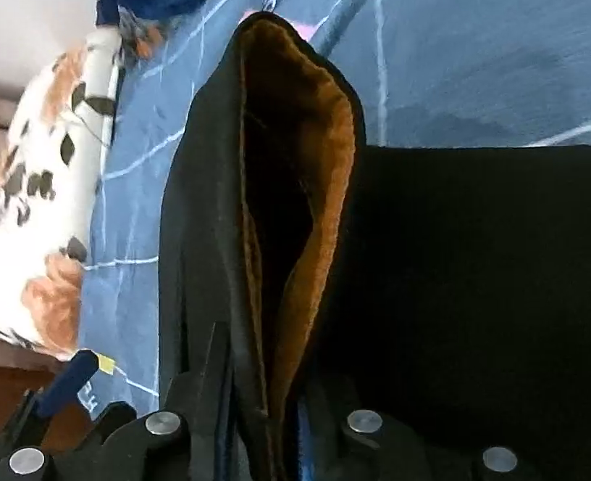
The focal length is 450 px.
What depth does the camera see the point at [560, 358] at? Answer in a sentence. The point at [560, 358] appears at a camera distance of 11.1 centimeters.
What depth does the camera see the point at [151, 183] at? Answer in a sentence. The point at [151, 183] appears at a camera distance of 46.9 centimeters.
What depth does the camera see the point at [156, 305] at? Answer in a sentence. The point at [156, 305] appears at a camera distance of 39.4 centimeters.
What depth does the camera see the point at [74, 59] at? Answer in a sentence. The point at [74, 59] appears at a camera distance of 71.6 centimeters.
